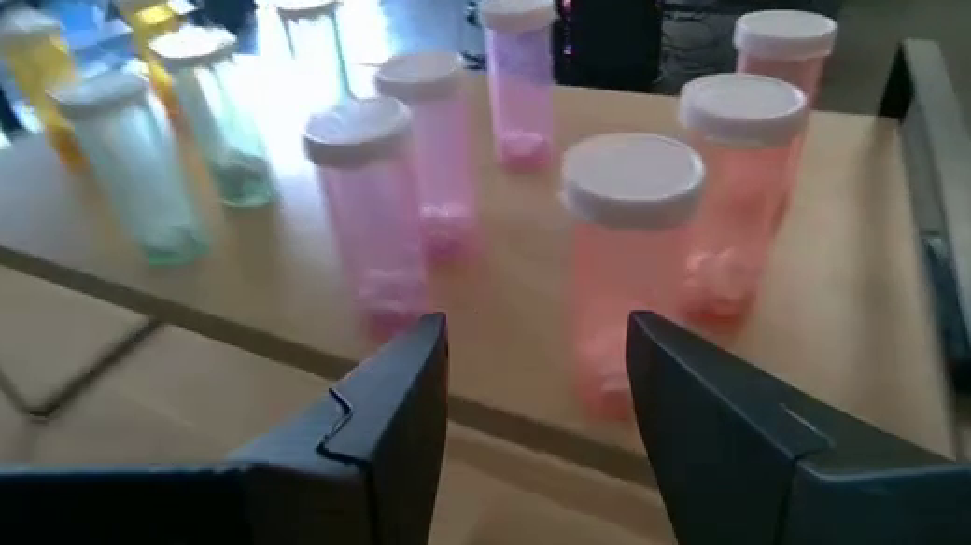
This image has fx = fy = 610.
Operator: Leaving out the nearer of the pink medicine bottle at (422, 79) and the white cap at (633, 174) to the camera, is the pink medicine bottle at (422, 79) the one left?
Options: no | yes
Robot: yes
Operator: Viewed upside down, would the white cap at (633, 174) look higher in the photo than the pink medicine bottle at (422, 79)?
Options: no | yes
Robot: yes
Operator: To carry something from the pink medicine bottle at (422, 79) over to the white cap at (633, 174), which direction in the camera image does the arm travel, left or right?
Options: right | left
Robot: right
Operator: Picture a shutter sliding down over the image from the top. Which gets covered first: the white cap at (633, 174) or the pink medicine bottle at (422, 79)?
Options: the white cap | the pink medicine bottle
Robot: the pink medicine bottle
Operator: To pass between the pink medicine bottle at (422, 79) and the white cap at (633, 174) without going around either, which side of the white cap at (633, 174) should the fingers skim past, right or left?
Options: right | left
Robot: left
